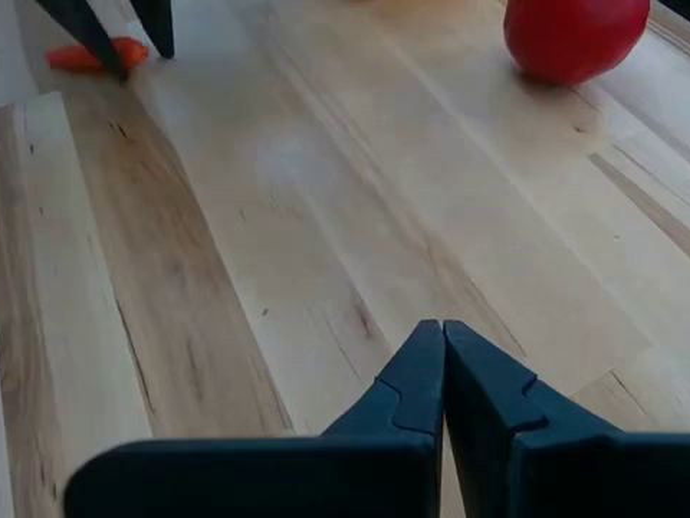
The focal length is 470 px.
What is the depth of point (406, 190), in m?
0.220
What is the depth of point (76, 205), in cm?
21.3
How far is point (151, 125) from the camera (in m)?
0.241
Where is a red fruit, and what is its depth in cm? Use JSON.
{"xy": [572, 36], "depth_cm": 22.4}
